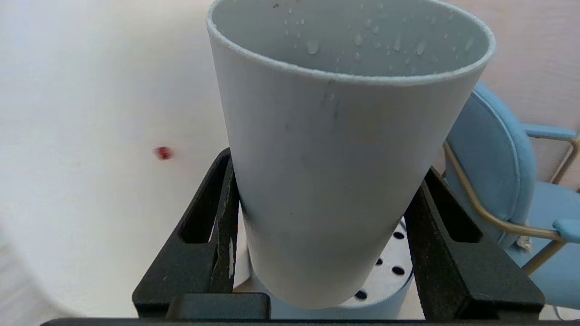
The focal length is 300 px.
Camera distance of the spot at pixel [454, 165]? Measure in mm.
Estimated at 759 mm.
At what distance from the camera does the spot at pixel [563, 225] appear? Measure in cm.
55.0 cm.
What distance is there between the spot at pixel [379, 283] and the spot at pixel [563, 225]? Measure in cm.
Looks like 56.8 cm.
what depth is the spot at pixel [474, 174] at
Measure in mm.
Roughly 675 mm.
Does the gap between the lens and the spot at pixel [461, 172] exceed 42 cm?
yes
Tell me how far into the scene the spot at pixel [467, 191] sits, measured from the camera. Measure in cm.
It's roughly 68.6 cm from the lens.
